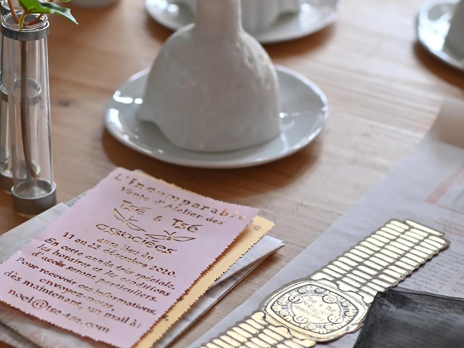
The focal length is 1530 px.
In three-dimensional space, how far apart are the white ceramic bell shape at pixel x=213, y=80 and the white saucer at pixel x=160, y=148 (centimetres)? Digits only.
6
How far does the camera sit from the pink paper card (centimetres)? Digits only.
87
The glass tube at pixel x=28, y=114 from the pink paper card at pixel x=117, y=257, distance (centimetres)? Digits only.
10
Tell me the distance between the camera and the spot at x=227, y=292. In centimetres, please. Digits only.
86
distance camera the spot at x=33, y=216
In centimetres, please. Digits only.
91
